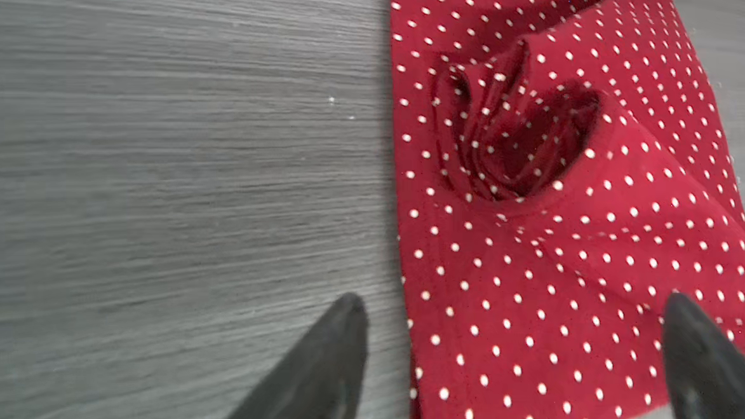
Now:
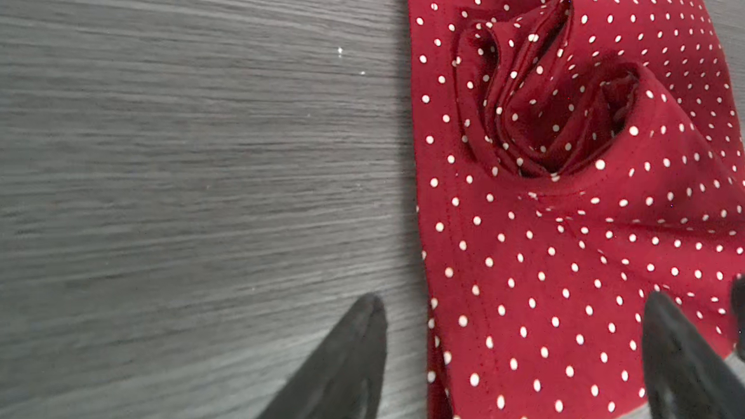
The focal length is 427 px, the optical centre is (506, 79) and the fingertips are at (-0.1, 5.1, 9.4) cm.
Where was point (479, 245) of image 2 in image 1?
[455, 269]
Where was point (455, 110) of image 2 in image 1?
[434, 146]
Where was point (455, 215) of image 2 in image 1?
[433, 242]
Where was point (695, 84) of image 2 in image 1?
[676, 106]
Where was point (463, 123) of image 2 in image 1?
[442, 157]
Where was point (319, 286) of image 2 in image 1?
[311, 310]
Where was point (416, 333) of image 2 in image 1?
[399, 353]
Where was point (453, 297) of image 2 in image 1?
[428, 318]
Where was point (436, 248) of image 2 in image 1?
[414, 274]
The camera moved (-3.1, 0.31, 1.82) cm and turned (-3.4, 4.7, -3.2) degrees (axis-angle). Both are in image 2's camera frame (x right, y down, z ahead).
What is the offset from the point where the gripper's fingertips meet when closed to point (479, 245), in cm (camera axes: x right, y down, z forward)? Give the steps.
Match in image 1: (455, 269)
Lens distortion: small
Corrected for the turn = (455, 269) rotated by (3.4, -4.7, 3.2) degrees = (411, 238)
Shift in x = 411 - 479 = -68 px
Pixels from centre = 411 - 506 = -95 px
Depth = (focal length * move right - pixels from centre * move ahead) / shift = (427 * (-3.1) - (-95) * 1.82) / (-68) = (-1323.7 - (-172.9)) / (-68) = -1150.8 / (-68) = 16.9 cm
Right of the camera: about -1.1 cm
Down from the camera: about 6.2 cm
From the fingertips = (right, down, depth) - fingertips = (-1.1, 6.2, 16.9) - (-0.1, 5.1, 9.4) = (-1.0, 1.1, 7.5) cm
Would the fingertips close on that exact spot? no
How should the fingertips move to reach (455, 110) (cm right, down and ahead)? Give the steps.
Match in image 1: (434, 146)
Lens distortion: small
Corrected for the turn = (434, 146) rotated by (3.4, -4.7, 3.2) degrees = (395, 116)
Shift in x = 395 - 455 = -60 px
Pixels from centre = 395 - 506 = -111 px
Depth = (focal length * move right - pixels from centre * move ahead) / shift = (427 * (-3.1) - (-111) * 1.82) / (-60) = (-1323.7 - (-202.02)) / (-60) = -1121.68 / (-60) = 18.7 cm
Right of the camera = (x - centre x) * depth / focal length = (455 - 506) * 18.7 / 427 = -2.2 cm
Down from the camera = (y - centre y) * depth / focal length = (110 - 79) * 18.7 / 427 = 1.4 cm
From the fingertips = (right, down, depth) - fingertips = (-2.2, 1.4, 18.7) - (-0.1, 5.1, 9.4) = (-2.1, -3.7, 9.3) cm
Would the fingertips close on that exact spot? no
